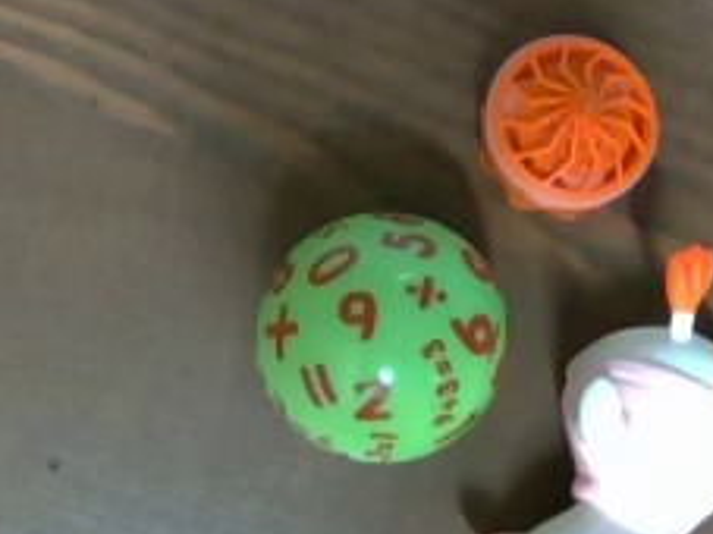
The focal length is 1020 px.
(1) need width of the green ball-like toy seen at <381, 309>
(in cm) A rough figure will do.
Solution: I'd put it at 6 cm.
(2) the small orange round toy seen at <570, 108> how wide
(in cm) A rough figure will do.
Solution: I'd say 5 cm.
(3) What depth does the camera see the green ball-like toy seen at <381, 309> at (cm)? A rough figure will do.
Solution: 24 cm, roughly.
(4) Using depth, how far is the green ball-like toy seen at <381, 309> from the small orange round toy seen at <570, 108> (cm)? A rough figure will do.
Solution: approx 10 cm
